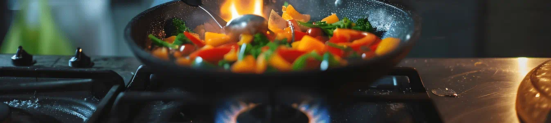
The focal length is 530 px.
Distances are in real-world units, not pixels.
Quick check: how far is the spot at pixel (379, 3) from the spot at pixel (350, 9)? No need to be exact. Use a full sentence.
The distance separating the spot at pixel (379, 3) and the spot at pixel (350, 9) is roughly 5 centimetres.
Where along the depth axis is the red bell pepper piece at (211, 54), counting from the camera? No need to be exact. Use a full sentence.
The distance from the camera to the red bell pepper piece at (211, 54) is 50 centimetres.
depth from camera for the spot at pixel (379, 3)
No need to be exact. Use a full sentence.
Relative to the camera, the spot at pixel (379, 3) sits at a depth of 61 centimetres.
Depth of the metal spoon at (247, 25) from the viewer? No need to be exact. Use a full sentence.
From the lens, the metal spoon at (247, 25) is about 57 centimetres away.
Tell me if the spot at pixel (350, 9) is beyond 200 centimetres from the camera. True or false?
false
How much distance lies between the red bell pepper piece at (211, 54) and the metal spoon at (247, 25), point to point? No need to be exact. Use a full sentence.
The distance from the red bell pepper piece at (211, 54) to the metal spoon at (247, 25) is 9 centimetres.
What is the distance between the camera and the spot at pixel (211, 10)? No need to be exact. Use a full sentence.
The range from the camera to the spot at pixel (211, 10) is 65 centimetres.
